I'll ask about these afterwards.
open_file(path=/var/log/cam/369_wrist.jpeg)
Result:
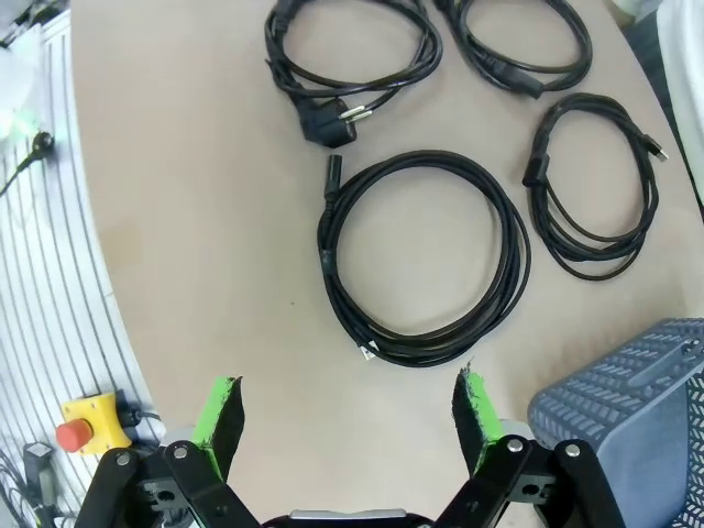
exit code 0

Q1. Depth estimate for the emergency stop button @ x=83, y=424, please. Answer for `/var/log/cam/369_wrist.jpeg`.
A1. ~37.5 centimeters

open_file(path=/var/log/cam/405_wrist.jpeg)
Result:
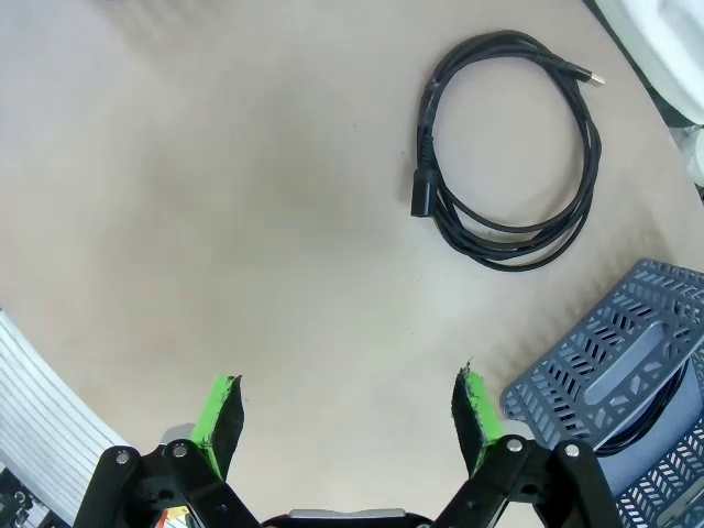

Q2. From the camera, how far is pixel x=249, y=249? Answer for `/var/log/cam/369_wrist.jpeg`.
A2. ~31.2 centimeters

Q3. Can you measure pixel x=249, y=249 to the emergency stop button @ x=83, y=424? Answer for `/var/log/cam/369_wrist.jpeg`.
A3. ~31.9 centimeters

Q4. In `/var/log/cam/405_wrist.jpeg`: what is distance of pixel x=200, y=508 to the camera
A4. ~7.4 centimeters

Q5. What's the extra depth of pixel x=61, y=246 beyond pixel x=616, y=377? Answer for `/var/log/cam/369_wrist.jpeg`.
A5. ~18.9 centimeters

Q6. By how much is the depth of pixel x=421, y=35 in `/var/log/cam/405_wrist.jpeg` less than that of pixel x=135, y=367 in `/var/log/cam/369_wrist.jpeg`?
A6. 19.8 centimeters

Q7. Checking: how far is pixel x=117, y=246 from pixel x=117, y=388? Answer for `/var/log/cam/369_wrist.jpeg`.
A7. ~24.7 centimeters

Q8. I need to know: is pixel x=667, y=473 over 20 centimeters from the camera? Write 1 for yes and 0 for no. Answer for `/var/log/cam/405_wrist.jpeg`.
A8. 1

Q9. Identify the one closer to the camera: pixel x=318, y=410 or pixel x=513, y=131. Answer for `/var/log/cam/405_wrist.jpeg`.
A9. pixel x=513, y=131

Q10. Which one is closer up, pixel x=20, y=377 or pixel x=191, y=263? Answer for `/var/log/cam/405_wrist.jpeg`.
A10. pixel x=191, y=263

